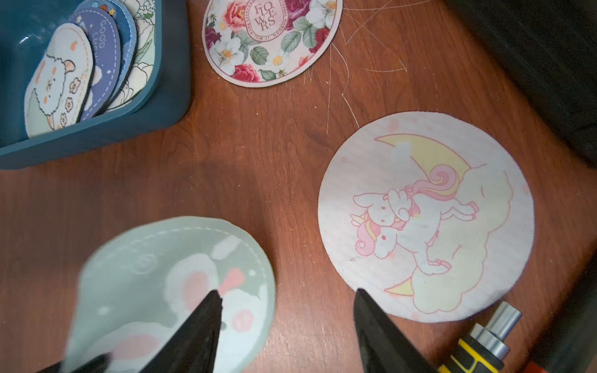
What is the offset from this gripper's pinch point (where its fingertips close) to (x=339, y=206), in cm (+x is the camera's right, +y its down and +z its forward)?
(4.9, -3.0, 11.6)

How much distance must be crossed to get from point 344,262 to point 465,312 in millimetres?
104

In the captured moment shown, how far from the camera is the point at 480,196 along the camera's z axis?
186 millimetres

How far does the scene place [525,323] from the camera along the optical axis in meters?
0.168

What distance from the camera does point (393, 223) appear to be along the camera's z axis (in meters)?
0.199

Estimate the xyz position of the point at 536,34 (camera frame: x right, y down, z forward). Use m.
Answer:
(0.195, -0.110, 0.165)

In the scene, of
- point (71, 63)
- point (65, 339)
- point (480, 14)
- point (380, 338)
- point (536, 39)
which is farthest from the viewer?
point (71, 63)

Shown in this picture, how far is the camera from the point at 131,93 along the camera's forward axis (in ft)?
0.892

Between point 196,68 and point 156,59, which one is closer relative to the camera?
point 156,59

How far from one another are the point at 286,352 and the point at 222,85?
287 millimetres

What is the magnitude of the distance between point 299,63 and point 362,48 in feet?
0.229

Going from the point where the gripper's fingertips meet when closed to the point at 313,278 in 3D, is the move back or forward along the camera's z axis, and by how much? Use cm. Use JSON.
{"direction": "forward", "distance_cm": 11.4}

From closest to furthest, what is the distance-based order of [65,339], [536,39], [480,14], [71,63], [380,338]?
[380,338]
[536,39]
[480,14]
[65,339]
[71,63]

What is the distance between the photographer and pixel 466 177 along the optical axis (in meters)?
0.190

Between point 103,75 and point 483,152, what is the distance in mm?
441

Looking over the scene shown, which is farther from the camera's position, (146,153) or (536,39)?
(146,153)

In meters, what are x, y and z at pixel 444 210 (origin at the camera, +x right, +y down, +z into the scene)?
(0.142, 0.022, 0.191)

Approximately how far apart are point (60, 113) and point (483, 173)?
0.504 meters

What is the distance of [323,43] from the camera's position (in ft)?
0.777

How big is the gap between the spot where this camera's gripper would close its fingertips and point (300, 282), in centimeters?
12.4

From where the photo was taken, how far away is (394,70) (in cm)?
21.7

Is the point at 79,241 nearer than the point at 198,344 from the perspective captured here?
No

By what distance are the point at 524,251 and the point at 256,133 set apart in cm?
26.6

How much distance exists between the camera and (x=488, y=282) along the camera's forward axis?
177 mm

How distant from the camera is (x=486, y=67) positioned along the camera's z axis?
19.8 cm

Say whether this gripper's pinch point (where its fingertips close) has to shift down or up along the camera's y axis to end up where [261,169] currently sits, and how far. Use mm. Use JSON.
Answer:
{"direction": "up", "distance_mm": 66}

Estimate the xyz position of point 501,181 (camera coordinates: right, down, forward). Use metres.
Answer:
(0.186, -0.002, 0.184)
